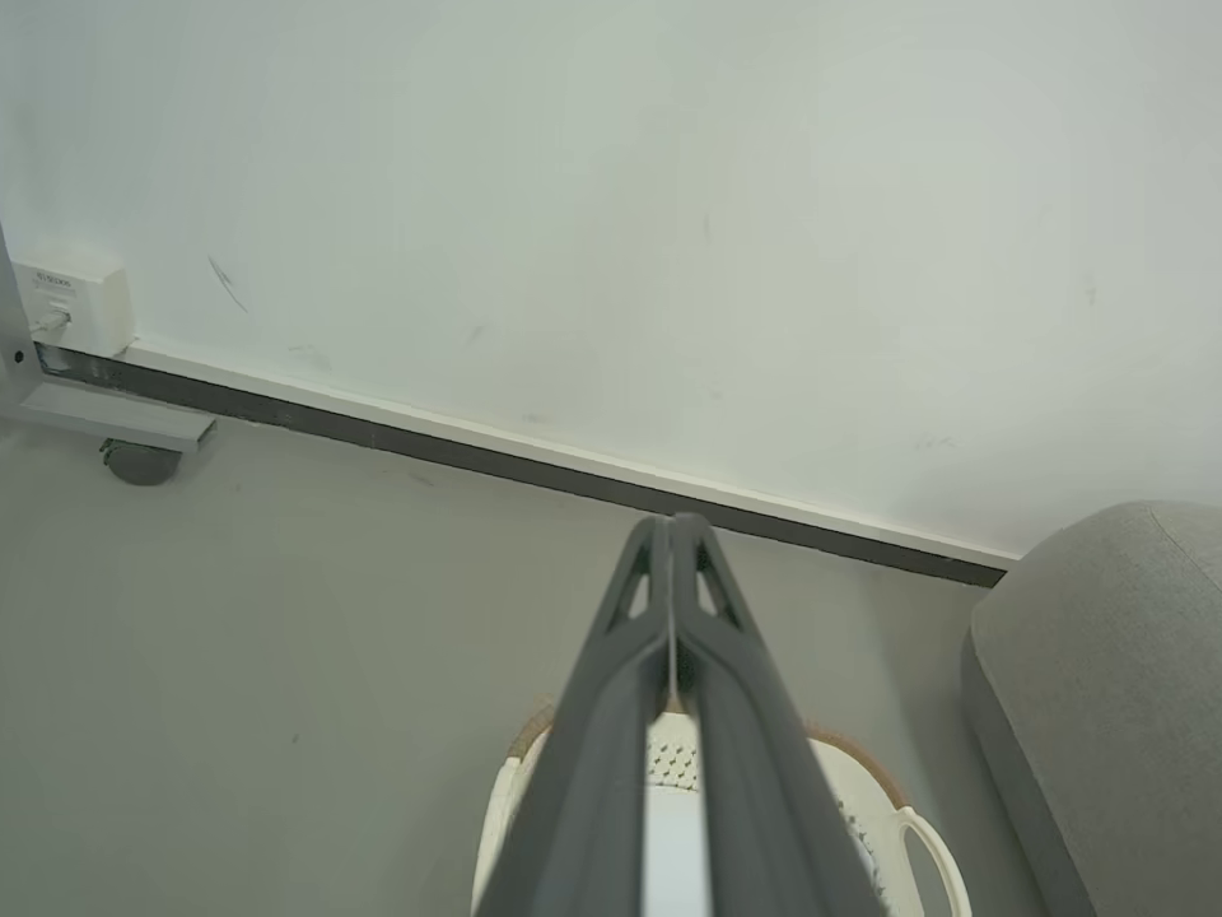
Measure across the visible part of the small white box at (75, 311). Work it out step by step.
Physical span ≈ 10.3 cm
Opposite edges: (65, 247), (82, 350)
Span in pixels = √((82 - 65)² + (350 - 247)²) = 104 px
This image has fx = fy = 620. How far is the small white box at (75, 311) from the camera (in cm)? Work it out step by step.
Distance = focal length · physical span / span in pixels = 620 · 10.3 / 104 = 61.4 cm
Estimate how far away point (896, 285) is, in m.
0.659
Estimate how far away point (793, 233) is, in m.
0.624
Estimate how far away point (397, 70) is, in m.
0.531
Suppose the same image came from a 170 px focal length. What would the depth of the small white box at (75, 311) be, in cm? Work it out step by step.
Distance = focal length · physical span / span in pixels = 170 · 10.3 / 104 = 16.8 cm
